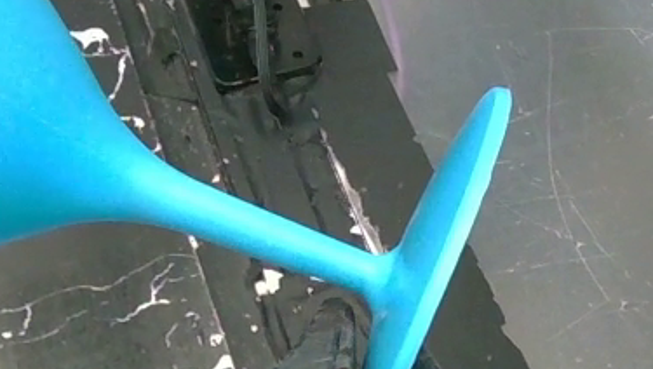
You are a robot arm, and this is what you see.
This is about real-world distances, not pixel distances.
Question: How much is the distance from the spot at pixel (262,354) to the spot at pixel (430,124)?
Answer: About 17.8 centimetres.

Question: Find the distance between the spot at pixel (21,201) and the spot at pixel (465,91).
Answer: About 40.0 centimetres.

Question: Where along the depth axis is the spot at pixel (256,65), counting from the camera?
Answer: About 47.4 centimetres.

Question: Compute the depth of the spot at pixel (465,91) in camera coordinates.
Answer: About 49.0 centimetres.

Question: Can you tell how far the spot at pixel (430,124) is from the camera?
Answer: About 47.5 centimetres.

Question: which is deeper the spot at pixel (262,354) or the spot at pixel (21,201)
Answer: The spot at pixel (262,354).

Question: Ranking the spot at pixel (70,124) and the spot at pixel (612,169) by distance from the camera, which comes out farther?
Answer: The spot at pixel (612,169).

